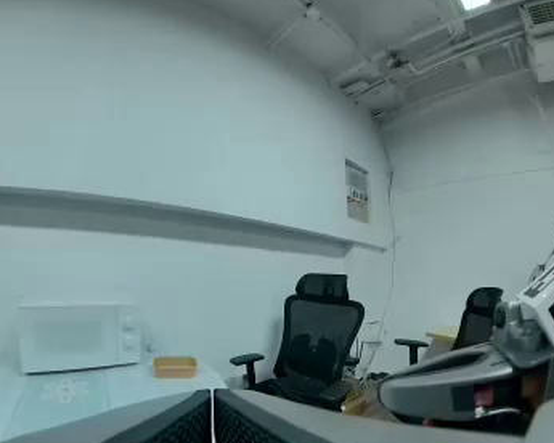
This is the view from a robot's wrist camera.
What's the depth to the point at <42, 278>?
76.0 cm.
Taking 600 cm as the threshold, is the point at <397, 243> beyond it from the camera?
Nope.
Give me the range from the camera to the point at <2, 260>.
64.0 cm.
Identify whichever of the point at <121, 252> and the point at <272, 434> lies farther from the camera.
The point at <121, 252>.
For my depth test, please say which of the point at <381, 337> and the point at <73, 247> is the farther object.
The point at <381, 337>.
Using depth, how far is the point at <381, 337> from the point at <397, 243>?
104.3 cm.
